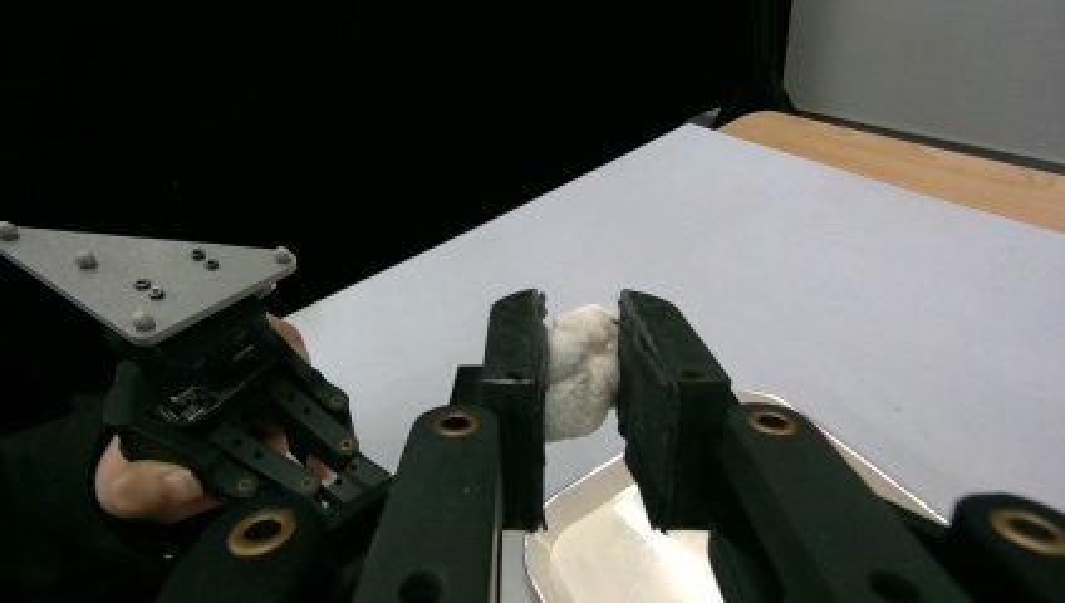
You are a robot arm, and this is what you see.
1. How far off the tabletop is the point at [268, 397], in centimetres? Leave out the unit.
11.3
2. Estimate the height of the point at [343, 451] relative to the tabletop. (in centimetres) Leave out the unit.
8.7
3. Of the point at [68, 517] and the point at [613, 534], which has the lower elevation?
point at [613, 534]
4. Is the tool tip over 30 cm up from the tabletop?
nope
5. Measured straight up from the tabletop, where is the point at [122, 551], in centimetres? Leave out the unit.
6.5
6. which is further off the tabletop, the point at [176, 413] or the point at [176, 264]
point at [176, 264]
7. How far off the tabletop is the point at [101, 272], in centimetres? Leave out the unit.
18.6
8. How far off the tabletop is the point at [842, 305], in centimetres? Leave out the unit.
0.0
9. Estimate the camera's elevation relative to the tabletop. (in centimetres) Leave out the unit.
24.1
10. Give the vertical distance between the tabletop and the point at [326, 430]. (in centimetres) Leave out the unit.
9.4
